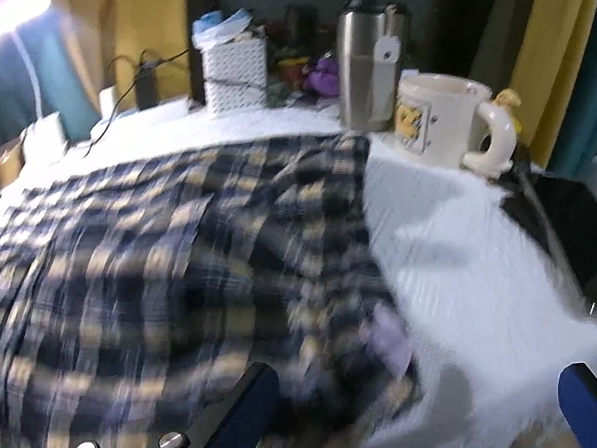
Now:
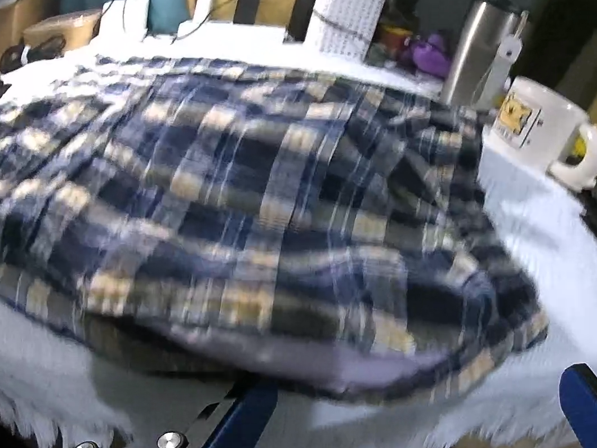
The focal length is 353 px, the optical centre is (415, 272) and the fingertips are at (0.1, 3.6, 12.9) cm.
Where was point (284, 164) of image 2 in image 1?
[151, 289]
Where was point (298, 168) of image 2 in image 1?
[162, 290]
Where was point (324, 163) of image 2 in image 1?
[180, 279]
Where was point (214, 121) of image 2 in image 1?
[95, 266]
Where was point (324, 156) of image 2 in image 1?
[179, 271]
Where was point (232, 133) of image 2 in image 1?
[108, 275]
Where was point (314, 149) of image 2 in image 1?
[170, 267]
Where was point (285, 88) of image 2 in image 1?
[171, 184]
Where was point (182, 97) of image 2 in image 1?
[72, 246]
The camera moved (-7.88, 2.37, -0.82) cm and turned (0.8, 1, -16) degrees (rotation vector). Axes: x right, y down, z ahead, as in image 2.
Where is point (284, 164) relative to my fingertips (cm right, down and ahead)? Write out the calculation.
Same point in image 1: (151, 289)
Lens distortion: too large to triangulate
Estimated depth ≈ 14.1 cm
Right of the camera ≈ -5.7 cm
Down from the camera ≈ -4.7 cm
From the fingertips = (right, down, depth) - fingertips = (-5.7, -4.7, 14.1) - (0.1, 3.6, 12.9) = (-5.8, -8.3, 1.2) cm
Would the fingertips close on that exact spot? no
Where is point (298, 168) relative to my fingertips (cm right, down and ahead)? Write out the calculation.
Same point in image 1: (162, 290)
Lens distortion: too large to triangulate
Estimated depth ≈ 14.3 cm
Right of the camera ≈ -5.1 cm
Down from the camera ≈ -4.6 cm
From the fingertips = (right, down, depth) - fingertips = (-5.1, -4.6, 14.3) - (0.1, 3.6, 12.9) = (-5.2, -8.2, 1.4) cm
Would the fingertips close on that exact spot? no
